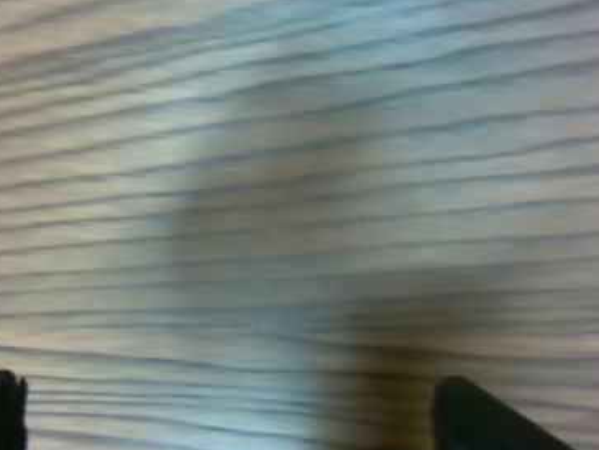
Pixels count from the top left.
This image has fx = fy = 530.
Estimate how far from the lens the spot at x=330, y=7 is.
15.4 centimetres
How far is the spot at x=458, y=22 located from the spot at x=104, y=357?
15.4 centimetres
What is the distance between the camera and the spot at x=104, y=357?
17.7 centimetres
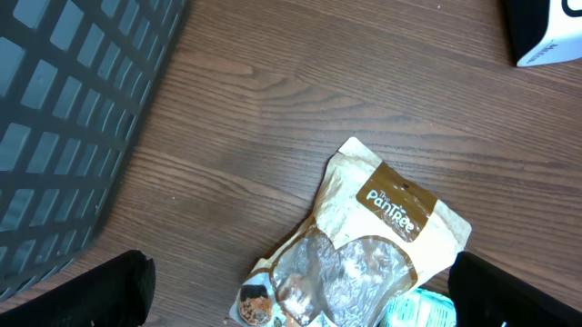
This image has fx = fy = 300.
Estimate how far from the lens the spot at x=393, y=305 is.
28.9 centimetres
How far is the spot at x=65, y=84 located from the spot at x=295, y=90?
21.5 centimetres
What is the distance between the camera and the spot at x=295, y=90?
33.5 centimetres
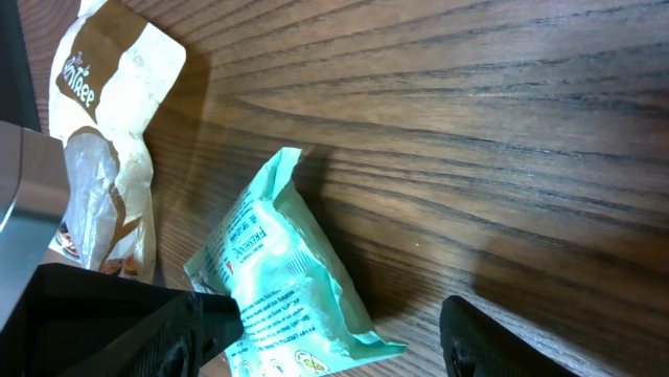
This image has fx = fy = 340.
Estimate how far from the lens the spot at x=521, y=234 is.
9.3 centimetres
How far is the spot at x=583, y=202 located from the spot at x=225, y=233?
12.6 centimetres
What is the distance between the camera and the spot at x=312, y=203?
14.0 centimetres
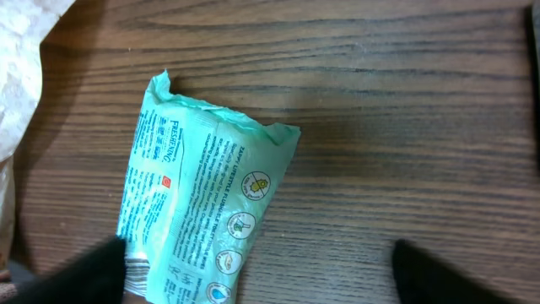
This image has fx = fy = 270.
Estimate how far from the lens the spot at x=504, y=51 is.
11.6 centimetres
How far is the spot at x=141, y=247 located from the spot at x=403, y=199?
13.3 centimetres
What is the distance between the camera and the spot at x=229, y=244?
12.2 centimetres
